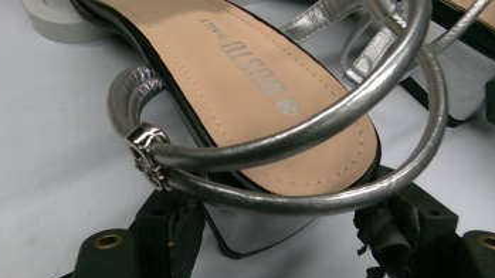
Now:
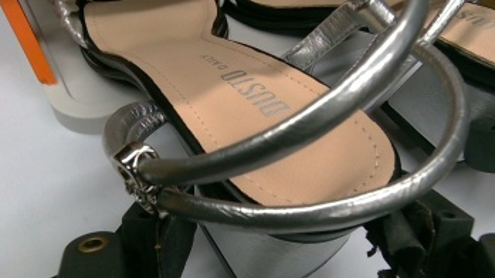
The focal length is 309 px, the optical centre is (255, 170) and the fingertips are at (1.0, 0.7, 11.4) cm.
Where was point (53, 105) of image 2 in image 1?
[28, 9]
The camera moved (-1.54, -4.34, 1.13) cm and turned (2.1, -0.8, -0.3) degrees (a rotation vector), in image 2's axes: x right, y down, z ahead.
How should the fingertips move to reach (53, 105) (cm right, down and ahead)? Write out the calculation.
Same point in image 1: (28, 9)
Lens distortion: small
With the camera's turn undone = (28, 9) rotated by (-2.1, 0.8, 0.3) degrees = (39, 24)
Shift in y = 24 − 105 = -81 px
Pixels from centre = 24 − 170 = -146 px
Depth = (focal length × move down − pixels from centre × move ahead) / shift = (309 × (-4.34) − (-146) × 1.13) / (-81) = (-1341.06 − (-164.98)) / (-81) = -1176.08 / (-81) = 14.5 cm
Right of the camera ≈ -9.6 cm
Down from the camera ≈ -3.1 cm
Offset = (right, down, depth) − fingertips = (-9.6, -3.1, 14.5) − (1.0, 0.7, 11.4) = (-10.6, -3.8, 3.1) cm
Between the fingers? no
